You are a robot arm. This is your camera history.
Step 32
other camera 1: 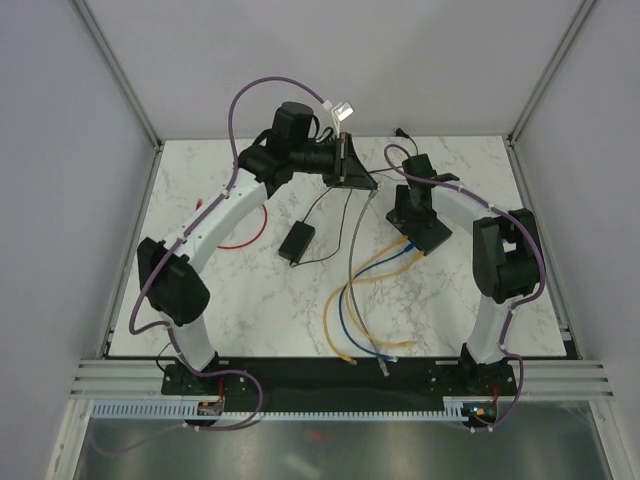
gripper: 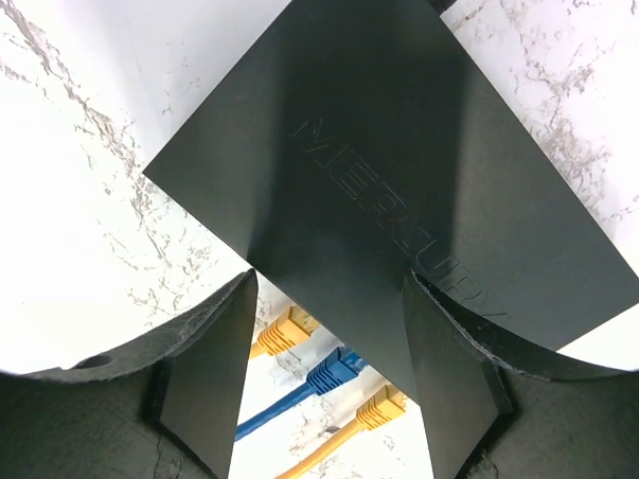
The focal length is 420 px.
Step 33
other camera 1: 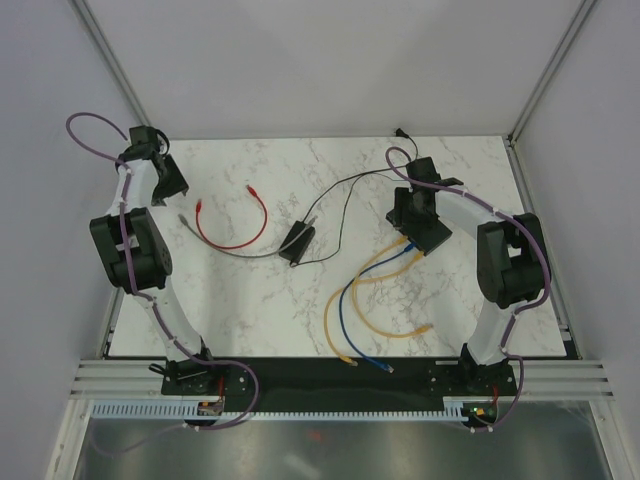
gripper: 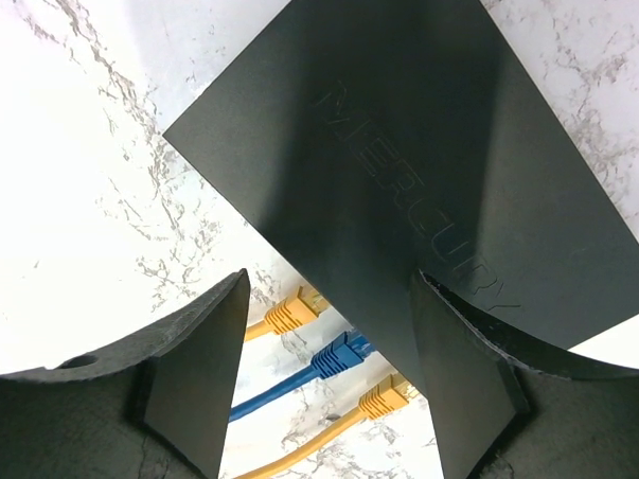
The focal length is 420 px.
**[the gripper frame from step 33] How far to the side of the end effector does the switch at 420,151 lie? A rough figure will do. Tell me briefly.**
1 inch right, more or less.

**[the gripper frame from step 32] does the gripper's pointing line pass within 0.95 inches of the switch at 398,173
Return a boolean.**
False

